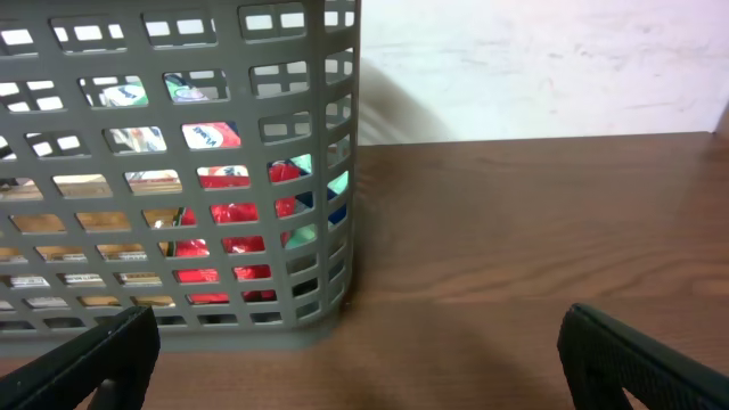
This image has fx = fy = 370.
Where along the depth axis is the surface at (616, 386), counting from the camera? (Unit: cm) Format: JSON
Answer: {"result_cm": 7.8}
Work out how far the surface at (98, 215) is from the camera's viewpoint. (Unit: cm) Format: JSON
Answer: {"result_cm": 20.7}
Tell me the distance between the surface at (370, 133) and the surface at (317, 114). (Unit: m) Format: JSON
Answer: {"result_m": 0.457}
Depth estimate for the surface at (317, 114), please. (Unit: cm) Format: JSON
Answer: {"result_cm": 17.3}
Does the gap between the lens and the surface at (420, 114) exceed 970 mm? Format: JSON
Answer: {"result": false}
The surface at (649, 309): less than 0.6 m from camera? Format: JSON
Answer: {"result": true}
